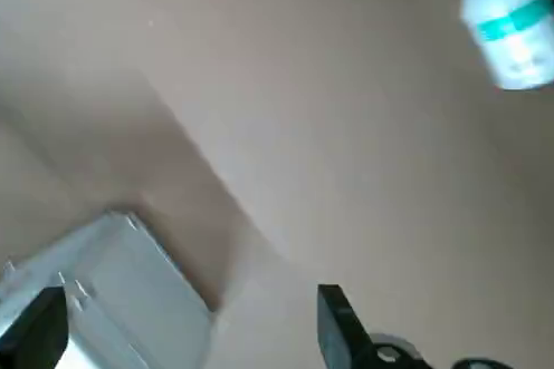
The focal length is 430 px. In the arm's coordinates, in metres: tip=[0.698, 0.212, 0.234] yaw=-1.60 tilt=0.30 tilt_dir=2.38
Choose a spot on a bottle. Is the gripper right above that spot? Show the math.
Bottle: pixel (514, 27)
Spot straight below the gripper: (264, 113)
Error right in the image ≈ 0.164 m
Error up in the image ≈ 0.077 m
Image right, in the arm's axes = (cos(yaw), sin(yaw)) = (cos(-1.60), sin(-1.60)) = (-0.029, -1.000)
Image up, in the arm's axes = (-sin(yaw), cos(yaw)) = (1.000, -0.029)
Move = error right × image right + error up × image up = 0.164 × (-0.029, -1.000) + 0.077 × (1.000, -0.029) = (0.072, -0.166) m
New position = tip + move = (0.698, 0.212) + (0.072, -0.166) = (0.770, 0.046) m
Length of the move = √(0.072² + (-0.166)²) = 0.181 m
Lined up (within 0.02 m)? 0.181 ≥ 0.02, so no
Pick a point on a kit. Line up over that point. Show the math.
Kit: pixel (84, 316)
Spot straight below the gripper: (264, 113)
Error right in the image ≈ -0.112 m
Error up in the image ≈ -0.117 m
Image right, in the arm's axes = (cos(yaw), sin(yaw)) = (cos(-1.60), sin(-1.60)) = (-0.029, -1.000)
Image up, in the arm's axes = (-sin(yaw), cos(yaw)) = (1.000, -0.029)
Move = error right × image right + error up × image up = -0.112 × (-0.029, -1.000) + (-0.117) × (1.000, -0.029) = (-0.114, 0.115) m
New position = tip + move = (0.698, 0.212) + (-0.114, 0.115) = (0.584, 0.327) m
Length of the move = √((-0.114)² + 0.115²) = 0.162 m
Lined up before the move (within 0.02 m)? 0.162 ≥ 0.02, so no
